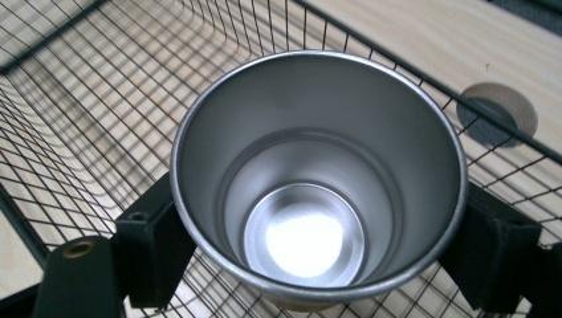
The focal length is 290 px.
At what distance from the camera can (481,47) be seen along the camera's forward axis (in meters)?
0.208

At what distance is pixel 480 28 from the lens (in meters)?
0.214

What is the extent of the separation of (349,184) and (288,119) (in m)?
0.035

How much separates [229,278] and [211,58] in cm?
15.8

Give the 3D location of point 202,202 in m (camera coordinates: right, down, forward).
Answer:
(-0.022, 0.012, 0.082)

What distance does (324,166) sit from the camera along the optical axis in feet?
0.358

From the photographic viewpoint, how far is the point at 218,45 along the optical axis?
0.737 ft

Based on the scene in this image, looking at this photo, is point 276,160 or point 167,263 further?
point 276,160

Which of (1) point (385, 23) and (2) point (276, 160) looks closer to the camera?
(2) point (276, 160)

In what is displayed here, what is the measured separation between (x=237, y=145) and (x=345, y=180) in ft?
0.141

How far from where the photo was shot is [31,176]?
19.8 centimetres

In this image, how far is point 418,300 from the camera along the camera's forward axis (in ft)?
0.502

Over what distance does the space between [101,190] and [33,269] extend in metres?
0.059

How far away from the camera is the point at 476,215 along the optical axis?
6.5cm

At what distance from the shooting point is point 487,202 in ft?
0.220

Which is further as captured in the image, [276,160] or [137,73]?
[137,73]

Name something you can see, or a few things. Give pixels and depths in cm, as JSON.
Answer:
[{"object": "metal cup", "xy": [318, 179], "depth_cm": 11.4}]

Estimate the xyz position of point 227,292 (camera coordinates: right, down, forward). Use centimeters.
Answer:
(-3.0, 7.6, 16.3)
